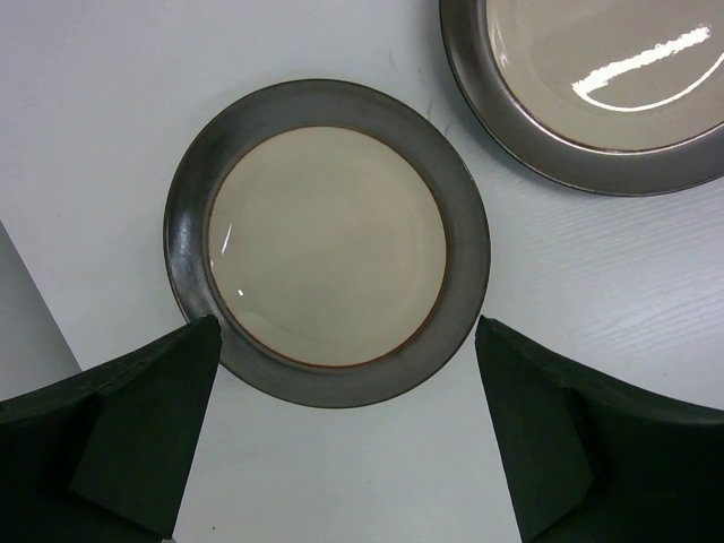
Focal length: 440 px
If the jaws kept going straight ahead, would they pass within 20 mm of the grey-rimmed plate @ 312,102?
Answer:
no
